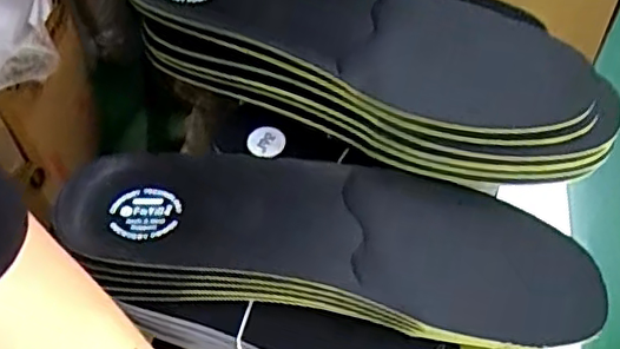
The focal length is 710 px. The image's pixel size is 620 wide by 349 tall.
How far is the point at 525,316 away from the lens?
0.384 m

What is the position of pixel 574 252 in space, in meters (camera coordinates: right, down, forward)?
(0.154, 0.046, 0.412)

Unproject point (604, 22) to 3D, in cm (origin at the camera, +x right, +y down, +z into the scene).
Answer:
(21.9, -11.3, 52.8)

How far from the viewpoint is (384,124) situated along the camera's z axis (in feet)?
1.411

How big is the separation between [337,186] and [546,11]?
219 mm

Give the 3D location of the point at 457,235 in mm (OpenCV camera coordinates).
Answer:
(88, 36, 421)

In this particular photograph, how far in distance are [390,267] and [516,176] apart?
0.318 feet

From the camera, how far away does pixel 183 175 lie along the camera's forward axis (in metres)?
0.431

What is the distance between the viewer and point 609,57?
61.5 cm

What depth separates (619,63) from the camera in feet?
2.041

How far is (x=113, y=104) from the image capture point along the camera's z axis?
1870 mm

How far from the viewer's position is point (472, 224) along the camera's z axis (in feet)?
1.401

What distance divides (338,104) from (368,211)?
6.8cm

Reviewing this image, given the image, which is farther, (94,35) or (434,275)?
(94,35)

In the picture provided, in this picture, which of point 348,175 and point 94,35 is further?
point 94,35

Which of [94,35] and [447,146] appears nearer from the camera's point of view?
[447,146]

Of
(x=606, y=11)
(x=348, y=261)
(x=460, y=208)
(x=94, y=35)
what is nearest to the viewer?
(x=348, y=261)

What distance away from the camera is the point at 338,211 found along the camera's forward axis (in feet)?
1.393

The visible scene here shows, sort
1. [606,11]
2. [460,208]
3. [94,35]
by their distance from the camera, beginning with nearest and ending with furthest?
[460,208], [606,11], [94,35]

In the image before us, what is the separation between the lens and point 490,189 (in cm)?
43.6

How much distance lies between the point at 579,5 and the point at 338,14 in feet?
0.610

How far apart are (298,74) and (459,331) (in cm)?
18.1

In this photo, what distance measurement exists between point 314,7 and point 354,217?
149 millimetres
